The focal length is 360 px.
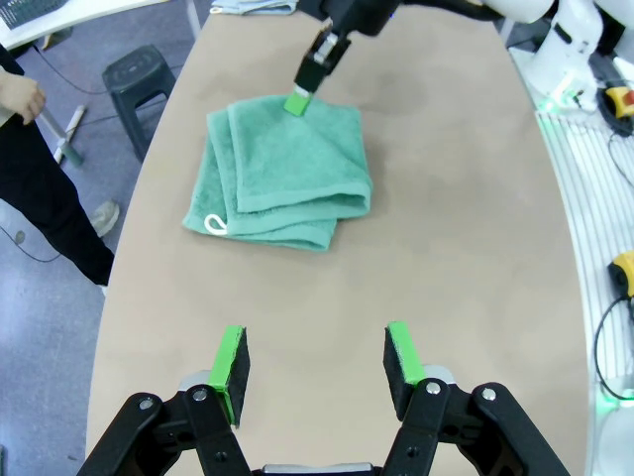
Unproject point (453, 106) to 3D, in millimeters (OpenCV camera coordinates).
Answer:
(209, -210, 490)

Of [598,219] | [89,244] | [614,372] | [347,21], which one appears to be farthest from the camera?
[89,244]

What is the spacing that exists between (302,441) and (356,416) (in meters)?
0.06

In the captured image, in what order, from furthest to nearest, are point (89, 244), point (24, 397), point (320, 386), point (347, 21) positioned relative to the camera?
point (24, 397) > point (89, 244) > point (320, 386) > point (347, 21)

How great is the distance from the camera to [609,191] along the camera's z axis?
596 mm

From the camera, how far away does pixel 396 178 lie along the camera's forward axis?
17.21 inches

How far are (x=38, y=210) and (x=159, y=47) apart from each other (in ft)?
5.40

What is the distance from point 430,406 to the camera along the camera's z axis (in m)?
0.09

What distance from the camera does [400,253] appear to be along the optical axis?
1.304ft

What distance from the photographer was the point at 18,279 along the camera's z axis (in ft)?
4.31

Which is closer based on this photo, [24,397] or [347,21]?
[347,21]

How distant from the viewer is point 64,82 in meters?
1.84

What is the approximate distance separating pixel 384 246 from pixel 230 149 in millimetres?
223

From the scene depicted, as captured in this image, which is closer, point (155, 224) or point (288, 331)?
point (288, 331)

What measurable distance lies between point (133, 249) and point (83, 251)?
2.614 feet

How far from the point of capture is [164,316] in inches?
14.61

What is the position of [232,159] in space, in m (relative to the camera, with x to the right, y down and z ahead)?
(-0.102, -0.105, 0.426)

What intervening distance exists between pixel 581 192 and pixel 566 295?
14.37 inches

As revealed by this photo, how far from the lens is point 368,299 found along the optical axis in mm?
377

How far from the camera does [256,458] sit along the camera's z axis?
313mm

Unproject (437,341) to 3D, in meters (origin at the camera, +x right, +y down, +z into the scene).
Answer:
(0.129, 0.102, 0.357)

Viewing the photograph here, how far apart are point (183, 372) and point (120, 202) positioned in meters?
1.36

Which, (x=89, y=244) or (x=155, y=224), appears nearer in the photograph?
(x=155, y=224)
